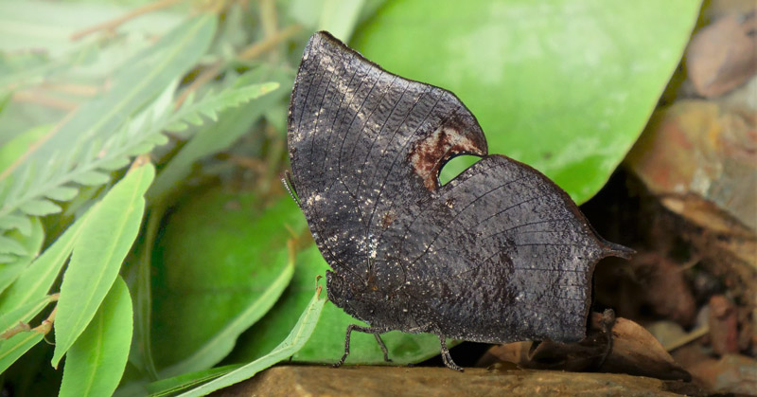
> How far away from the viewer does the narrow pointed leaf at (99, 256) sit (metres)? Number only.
0.102
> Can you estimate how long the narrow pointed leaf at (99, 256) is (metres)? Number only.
0.027
